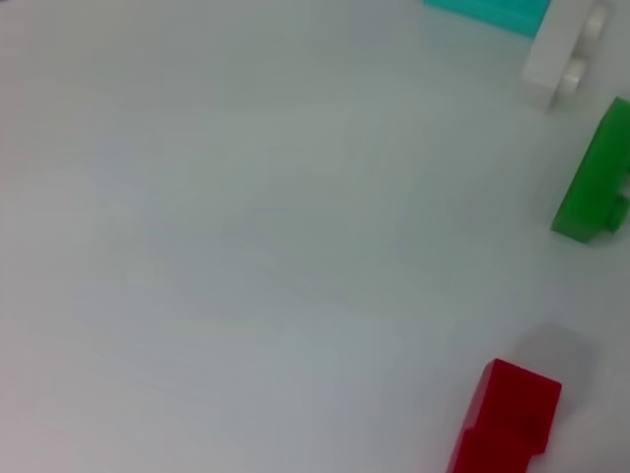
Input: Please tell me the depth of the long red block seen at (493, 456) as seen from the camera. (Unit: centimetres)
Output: 18.8 centimetres
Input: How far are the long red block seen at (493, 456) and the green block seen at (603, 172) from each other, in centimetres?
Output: 7.0 centimetres
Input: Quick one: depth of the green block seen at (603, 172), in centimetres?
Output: 20.0 centimetres
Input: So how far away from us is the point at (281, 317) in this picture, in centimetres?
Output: 21.3 centimetres
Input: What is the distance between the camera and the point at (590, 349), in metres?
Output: 0.203 metres
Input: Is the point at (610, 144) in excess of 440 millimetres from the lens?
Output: no
